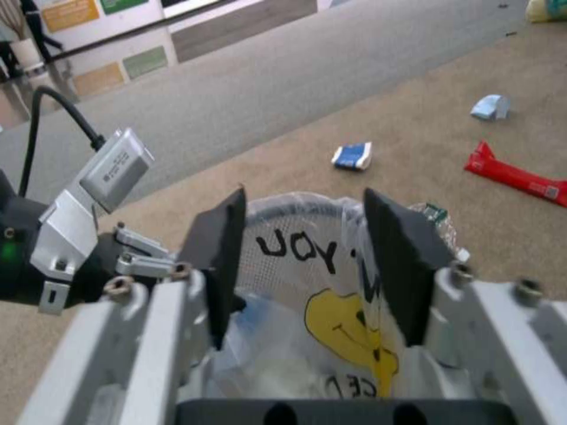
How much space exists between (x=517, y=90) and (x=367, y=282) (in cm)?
122.1

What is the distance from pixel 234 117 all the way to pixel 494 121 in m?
1.118

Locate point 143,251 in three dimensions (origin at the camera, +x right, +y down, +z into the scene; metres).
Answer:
(-0.106, 0.023, 0.215)

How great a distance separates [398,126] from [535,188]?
462 mm

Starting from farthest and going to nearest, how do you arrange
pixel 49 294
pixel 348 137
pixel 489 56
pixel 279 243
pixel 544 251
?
1. pixel 489 56
2. pixel 348 137
3. pixel 544 251
4. pixel 279 243
5. pixel 49 294

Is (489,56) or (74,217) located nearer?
(74,217)

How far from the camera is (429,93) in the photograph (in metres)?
1.182

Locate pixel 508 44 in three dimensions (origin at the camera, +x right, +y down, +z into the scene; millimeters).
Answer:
(1075, -601, 1356)

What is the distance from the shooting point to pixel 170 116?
5.687ft

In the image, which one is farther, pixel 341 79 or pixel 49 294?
pixel 341 79

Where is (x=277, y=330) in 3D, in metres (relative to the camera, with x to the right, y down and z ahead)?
(-0.006, 0.080, 0.256)

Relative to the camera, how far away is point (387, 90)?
4.266 ft

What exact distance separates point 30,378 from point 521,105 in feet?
5.028

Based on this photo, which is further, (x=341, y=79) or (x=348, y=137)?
(x=341, y=79)

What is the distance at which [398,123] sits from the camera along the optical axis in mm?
1072

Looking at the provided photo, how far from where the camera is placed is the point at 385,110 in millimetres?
1172

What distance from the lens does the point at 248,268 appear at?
23.8cm

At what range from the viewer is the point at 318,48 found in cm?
210.0

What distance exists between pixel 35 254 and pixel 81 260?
0.022 m

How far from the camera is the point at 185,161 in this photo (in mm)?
1274

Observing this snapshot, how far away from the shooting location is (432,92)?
1178mm

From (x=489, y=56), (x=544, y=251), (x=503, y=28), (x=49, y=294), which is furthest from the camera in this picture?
(x=503, y=28)

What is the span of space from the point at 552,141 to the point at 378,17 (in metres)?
1.883
